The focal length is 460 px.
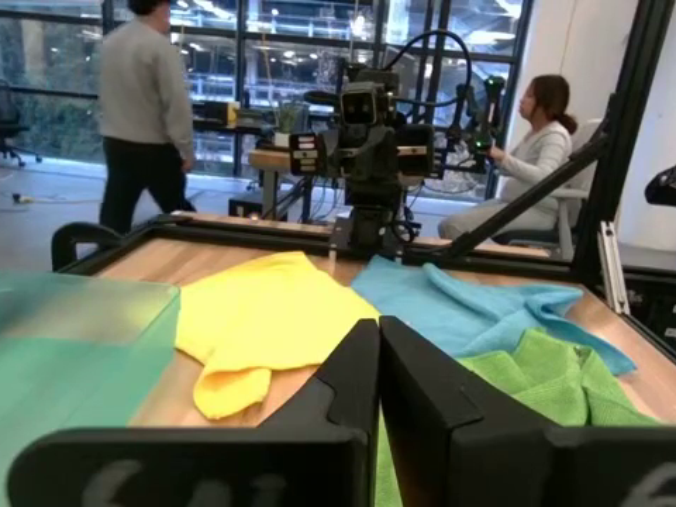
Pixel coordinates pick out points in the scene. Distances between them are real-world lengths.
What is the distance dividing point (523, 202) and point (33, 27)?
4916 mm

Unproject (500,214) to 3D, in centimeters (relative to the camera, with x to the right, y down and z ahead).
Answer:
(27.0, -6.4, 76.0)

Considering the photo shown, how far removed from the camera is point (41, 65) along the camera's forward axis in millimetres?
4151

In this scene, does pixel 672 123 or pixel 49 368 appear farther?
pixel 672 123

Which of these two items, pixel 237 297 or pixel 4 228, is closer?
pixel 237 297

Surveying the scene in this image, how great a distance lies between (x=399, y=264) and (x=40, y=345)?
1.677 feet

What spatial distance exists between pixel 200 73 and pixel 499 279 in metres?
3.890

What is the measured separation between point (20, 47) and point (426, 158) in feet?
16.346

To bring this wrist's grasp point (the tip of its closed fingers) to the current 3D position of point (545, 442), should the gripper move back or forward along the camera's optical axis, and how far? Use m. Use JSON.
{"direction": "back", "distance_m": 0.073}

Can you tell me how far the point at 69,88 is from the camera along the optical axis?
4189 mm

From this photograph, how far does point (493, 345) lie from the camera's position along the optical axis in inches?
19.17

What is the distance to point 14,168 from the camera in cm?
448.9

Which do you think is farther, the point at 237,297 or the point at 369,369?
the point at 237,297

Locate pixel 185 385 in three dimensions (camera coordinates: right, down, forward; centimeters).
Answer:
(-13.0, 11.2, 38.5)

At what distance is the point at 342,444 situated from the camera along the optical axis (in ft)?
0.113

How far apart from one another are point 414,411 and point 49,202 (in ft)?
14.441

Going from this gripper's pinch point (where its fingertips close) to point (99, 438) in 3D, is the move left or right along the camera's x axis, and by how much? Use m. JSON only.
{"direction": "left", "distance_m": 0.027}

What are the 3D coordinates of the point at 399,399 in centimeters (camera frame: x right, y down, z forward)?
(1.1, 2.6, 8.2)

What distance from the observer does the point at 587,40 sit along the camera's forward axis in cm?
350.1

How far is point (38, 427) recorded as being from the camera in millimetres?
333

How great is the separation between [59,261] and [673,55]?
390.3 cm

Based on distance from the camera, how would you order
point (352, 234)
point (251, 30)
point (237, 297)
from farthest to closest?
point (251, 30), point (352, 234), point (237, 297)

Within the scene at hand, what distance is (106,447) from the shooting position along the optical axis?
3.4cm

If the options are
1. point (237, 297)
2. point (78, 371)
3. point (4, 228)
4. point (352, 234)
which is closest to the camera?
point (78, 371)

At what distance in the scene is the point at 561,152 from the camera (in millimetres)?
2130

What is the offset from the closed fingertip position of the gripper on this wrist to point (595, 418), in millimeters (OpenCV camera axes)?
(201, 115, 261)

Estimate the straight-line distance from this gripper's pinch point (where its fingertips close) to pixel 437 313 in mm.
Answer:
503
